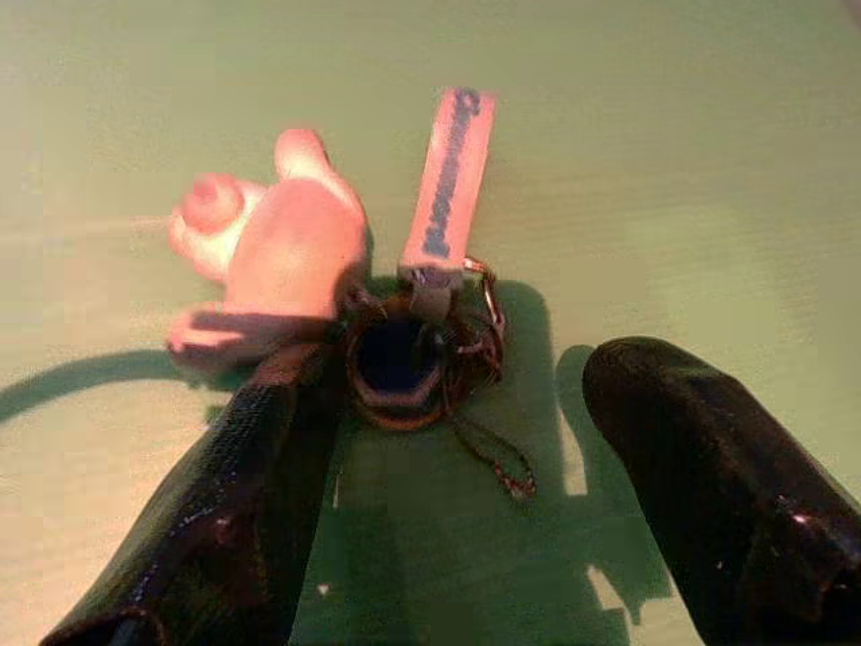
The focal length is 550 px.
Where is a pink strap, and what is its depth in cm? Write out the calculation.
Location: (448, 175)
Opposite edges: (418, 198), (474, 209)
Size in pixels = √((474 − 418)² + (209 − 198)²) = 57 px
Actual size ≈ 1.2 cm
Distance = focal length × actual size ÷ size in pixels = 550 × 1.2 ÷ 57 = 11.6 cm
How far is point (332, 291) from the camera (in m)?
0.100
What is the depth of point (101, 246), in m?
0.114
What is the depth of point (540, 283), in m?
0.128
